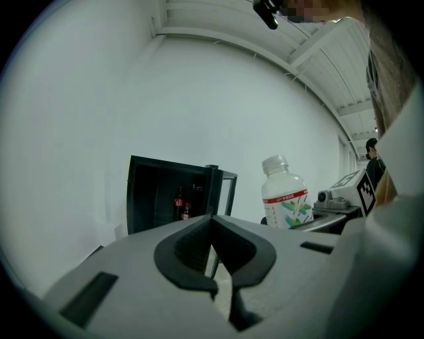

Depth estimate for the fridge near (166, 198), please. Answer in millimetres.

About 639mm.

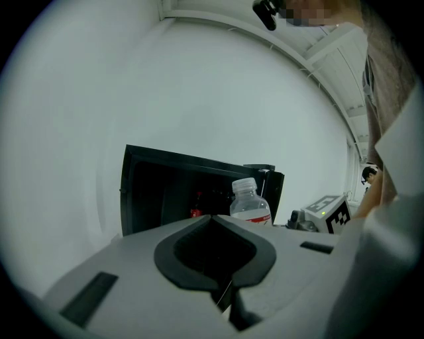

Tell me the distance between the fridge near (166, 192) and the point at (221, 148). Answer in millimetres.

About 392mm.

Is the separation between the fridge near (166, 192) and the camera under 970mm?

Yes.

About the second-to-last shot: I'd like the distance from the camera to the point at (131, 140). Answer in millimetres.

About 646mm.

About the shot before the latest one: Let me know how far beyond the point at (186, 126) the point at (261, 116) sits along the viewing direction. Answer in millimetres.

About 148mm.

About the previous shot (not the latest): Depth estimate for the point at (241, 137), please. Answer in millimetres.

About 838mm.

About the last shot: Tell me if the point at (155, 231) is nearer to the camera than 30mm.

No.

